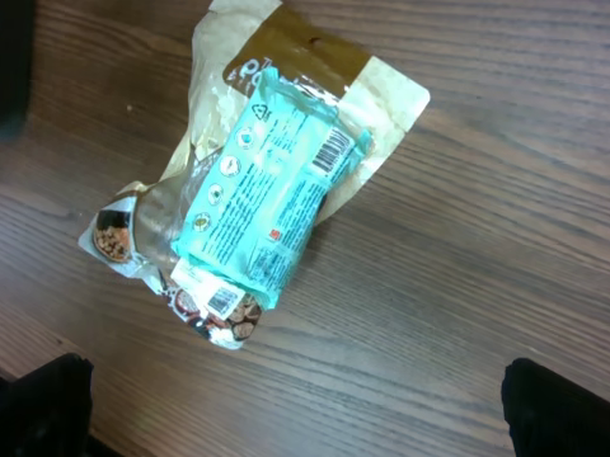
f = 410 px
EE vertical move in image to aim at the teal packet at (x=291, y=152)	Up.
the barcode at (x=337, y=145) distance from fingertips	17 cm.
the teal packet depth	24 cm.
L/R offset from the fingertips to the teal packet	1 cm to the left.
